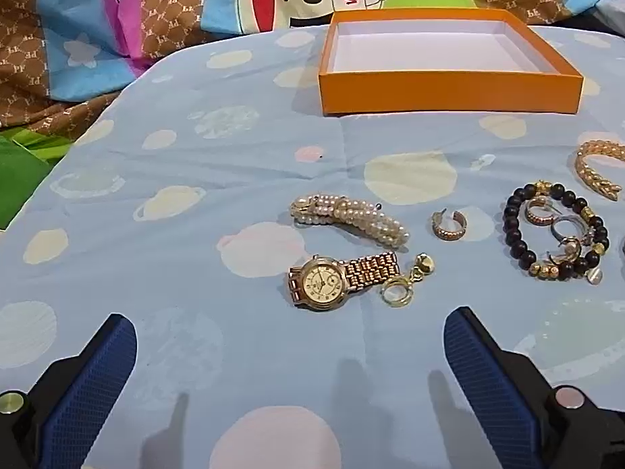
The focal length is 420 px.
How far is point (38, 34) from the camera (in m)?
0.512
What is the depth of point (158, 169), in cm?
28.6
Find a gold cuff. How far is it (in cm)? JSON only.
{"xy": [596, 146], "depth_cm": 22.2}
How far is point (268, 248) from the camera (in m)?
0.207
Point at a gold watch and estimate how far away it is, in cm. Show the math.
Position in the image: (322, 283)
Endpoints: (287, 285), (386, 279)
Size in pixels = √((386 - 287)² + (285 - 279)²) = 99 px
True size ≈ 4.4 cm
Distance from the camera = focal length · true size / size in pixels = 420 · 4.4 / 99 = 18.7 cm
